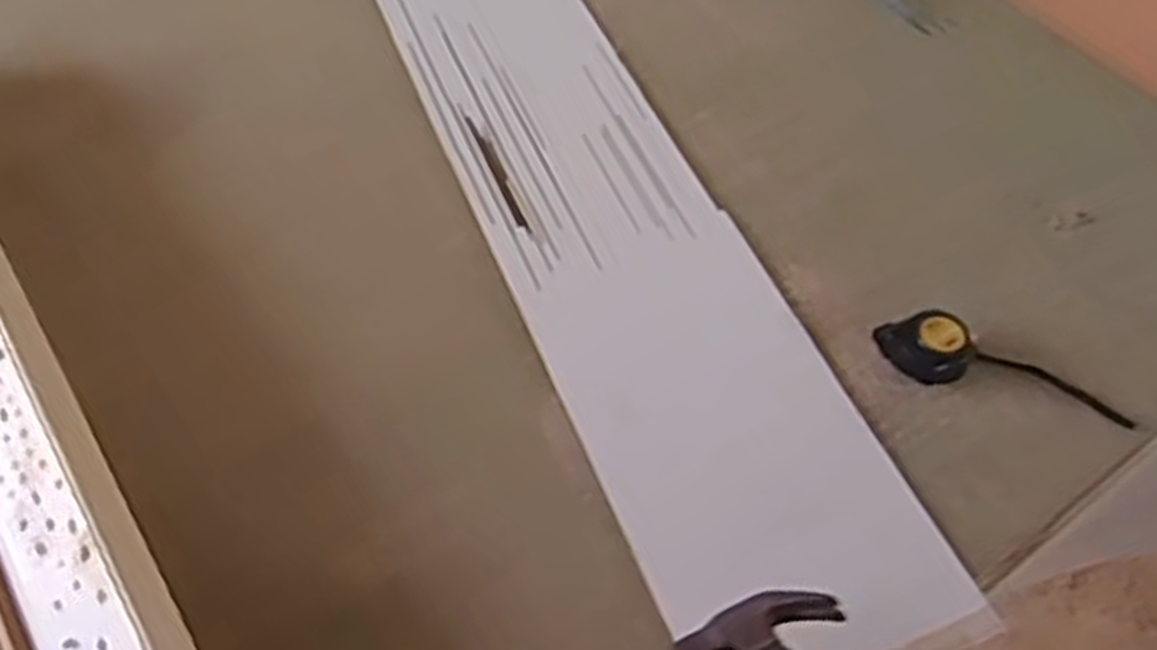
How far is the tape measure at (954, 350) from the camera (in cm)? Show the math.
Edge pixels: (907, 316), (1133, 430)
Physical size: about 20.5 cm
Apparent size = sqrt((1133 - 907)^2 + (430 - 316)^2) = 253 px
Focal length: about 1080 px
Depth = focal length * physical size / apparent size = 1080 * 20.5 / 253 = 87.5 cm
